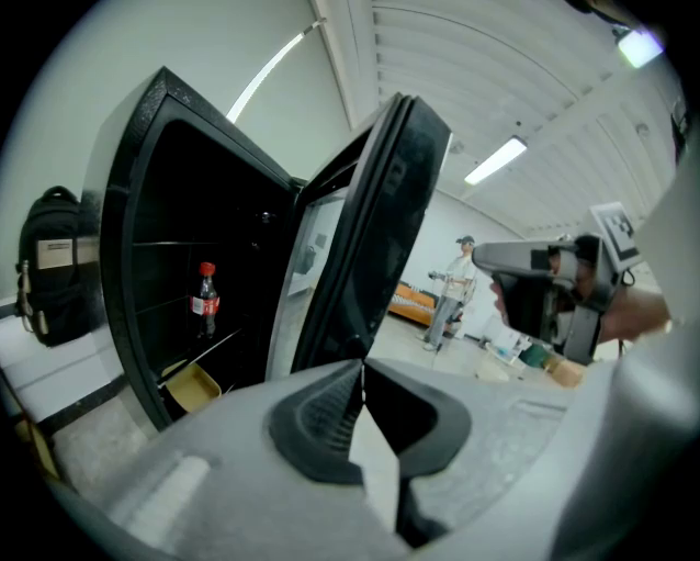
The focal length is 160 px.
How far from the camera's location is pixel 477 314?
3158mm

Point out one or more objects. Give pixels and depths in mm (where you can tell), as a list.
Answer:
- bottle (204,299): 254 mm
- fridge door (385,209)

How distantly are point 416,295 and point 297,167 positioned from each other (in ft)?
9.156

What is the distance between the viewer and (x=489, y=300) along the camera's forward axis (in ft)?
10.055

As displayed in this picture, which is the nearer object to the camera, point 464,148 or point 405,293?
point 464,148

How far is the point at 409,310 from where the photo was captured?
101.18 inches

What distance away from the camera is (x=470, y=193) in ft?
7.954

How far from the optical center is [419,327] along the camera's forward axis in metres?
2.650

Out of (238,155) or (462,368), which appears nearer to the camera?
(238,155)

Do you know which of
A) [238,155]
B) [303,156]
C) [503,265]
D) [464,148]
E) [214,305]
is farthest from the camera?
[464,148]

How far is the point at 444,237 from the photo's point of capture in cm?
303.0

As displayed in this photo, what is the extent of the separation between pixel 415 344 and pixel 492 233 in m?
3.011

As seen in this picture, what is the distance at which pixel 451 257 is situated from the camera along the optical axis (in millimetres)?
3086

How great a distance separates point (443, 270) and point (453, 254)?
406 millimetres

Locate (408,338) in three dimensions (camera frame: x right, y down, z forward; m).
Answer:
(0.833, 0.834, 2.214)

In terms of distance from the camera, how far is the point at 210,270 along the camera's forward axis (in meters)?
0.260

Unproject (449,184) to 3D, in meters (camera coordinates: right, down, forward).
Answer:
(1.951, -1.897, 2.700)

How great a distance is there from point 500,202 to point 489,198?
9.38 inches
